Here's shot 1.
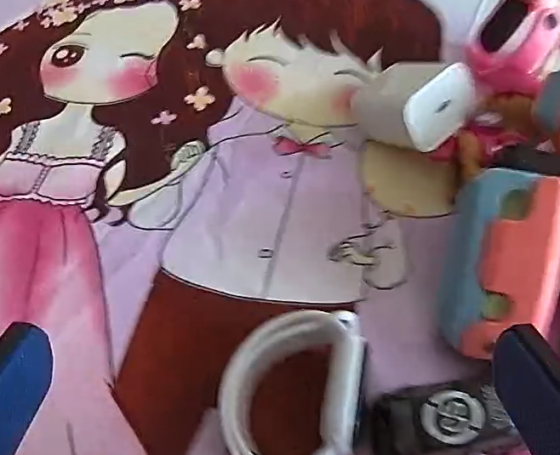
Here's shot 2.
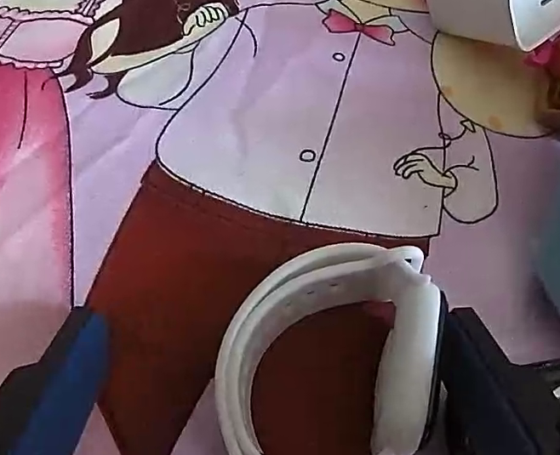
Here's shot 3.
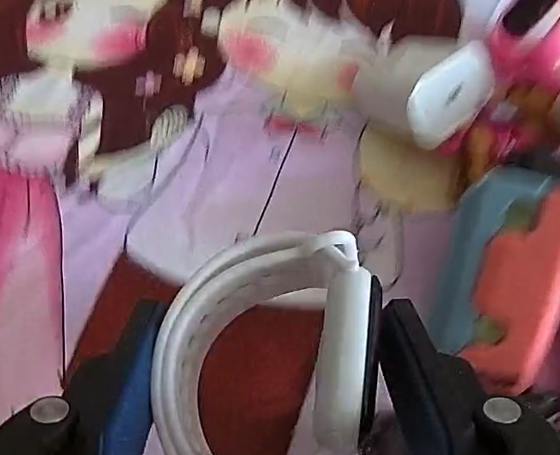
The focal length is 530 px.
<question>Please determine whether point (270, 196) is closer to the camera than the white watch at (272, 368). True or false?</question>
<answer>False</answer>
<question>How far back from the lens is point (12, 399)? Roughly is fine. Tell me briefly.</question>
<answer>157 millimeters from the camera.</answer>
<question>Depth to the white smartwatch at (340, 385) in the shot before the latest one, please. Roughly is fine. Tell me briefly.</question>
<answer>About 123 millimeters.</answer>
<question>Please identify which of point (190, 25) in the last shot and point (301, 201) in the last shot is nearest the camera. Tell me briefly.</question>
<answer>Point (301, 201) in the last shot, it seems.</answer>
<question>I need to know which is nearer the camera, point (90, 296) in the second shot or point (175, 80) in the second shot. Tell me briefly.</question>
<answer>Point (90, 296) in the second shot is closer.</answer>
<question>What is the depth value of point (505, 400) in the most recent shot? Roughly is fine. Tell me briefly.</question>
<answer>Its depth is about 80 millimeters.</answer>
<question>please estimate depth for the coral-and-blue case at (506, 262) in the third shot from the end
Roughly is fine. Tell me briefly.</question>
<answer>173 millimeters from the camera.</answer>
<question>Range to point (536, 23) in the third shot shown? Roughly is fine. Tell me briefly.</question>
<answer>It's roughly 226 millimeters from the lens.</answer>
